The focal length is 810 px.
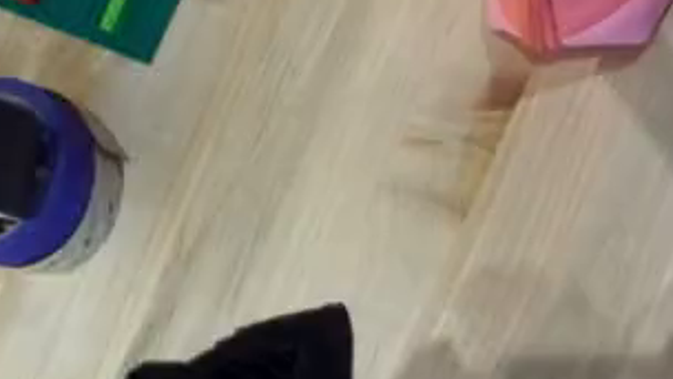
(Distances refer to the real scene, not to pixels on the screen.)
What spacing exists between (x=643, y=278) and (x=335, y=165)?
0.157 metres

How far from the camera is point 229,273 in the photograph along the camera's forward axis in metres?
0.416

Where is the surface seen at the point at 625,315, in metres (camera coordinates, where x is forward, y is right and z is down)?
(0.348, 0.127, 0.055)

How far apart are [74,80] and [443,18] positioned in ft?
0.713

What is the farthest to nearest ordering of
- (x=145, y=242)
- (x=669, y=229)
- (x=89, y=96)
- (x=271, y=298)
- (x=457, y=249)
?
(x=89, y=96), (x=145, y=242), (x=271, y=298), (x=457, y=249), (x=669, y=229)

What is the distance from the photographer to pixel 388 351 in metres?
0.378

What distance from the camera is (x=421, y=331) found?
376 mm

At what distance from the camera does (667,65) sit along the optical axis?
0.370m

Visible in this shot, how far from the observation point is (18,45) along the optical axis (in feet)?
1.632

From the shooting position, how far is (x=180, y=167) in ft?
1.446

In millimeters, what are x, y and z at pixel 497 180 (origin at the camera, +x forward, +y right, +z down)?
(382, 76, -4)

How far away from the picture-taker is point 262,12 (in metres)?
0.447

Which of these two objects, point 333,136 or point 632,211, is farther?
point 333,136

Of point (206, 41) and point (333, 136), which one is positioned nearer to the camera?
point (333, 136)

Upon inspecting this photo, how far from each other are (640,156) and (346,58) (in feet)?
0.504

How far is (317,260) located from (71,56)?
200 millimetres

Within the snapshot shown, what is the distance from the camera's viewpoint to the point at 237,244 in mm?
418

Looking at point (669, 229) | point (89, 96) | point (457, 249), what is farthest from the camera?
point (89, 96)

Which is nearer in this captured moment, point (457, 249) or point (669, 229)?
point (669, 229)

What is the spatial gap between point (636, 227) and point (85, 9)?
12.91 inches

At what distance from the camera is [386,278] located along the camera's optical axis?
388 mm

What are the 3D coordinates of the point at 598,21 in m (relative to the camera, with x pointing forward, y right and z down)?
(0.353, 0.113, -0.071)

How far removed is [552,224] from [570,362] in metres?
0.063
